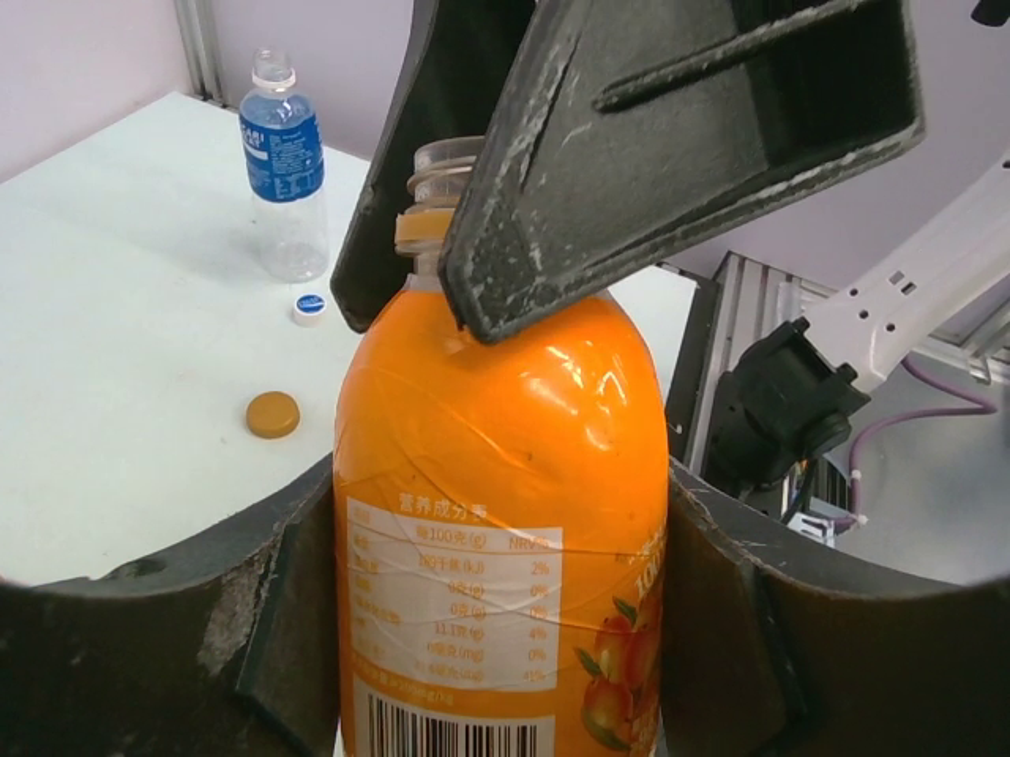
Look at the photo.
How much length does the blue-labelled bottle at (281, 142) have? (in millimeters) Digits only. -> 203
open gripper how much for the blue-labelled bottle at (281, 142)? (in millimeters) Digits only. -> 60
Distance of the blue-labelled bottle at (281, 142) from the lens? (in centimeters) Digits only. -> 48.8
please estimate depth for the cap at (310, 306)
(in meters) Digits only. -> 0.564
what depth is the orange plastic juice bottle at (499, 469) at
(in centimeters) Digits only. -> 8.6
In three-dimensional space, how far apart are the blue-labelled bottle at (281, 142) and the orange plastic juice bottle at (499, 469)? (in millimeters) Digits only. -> 486
